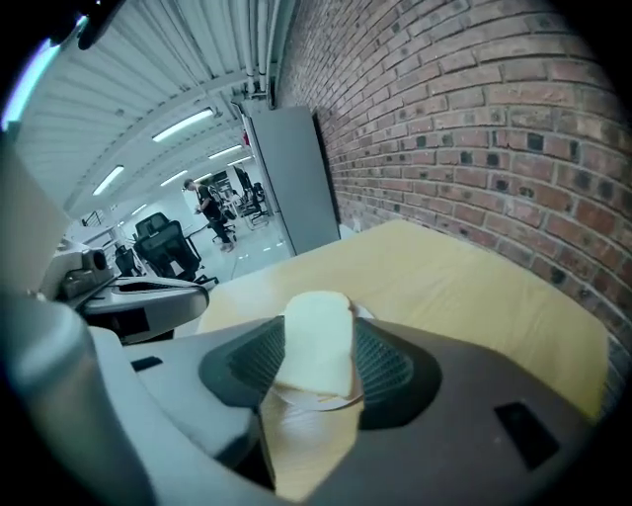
Where in the image do you see the bread, and how far from the camera (in millimetres)?

<318, 327>, 169 mm

What is the depth value of pixel <425, 257>? Report lengths in millimetres.

approx. 273 mm

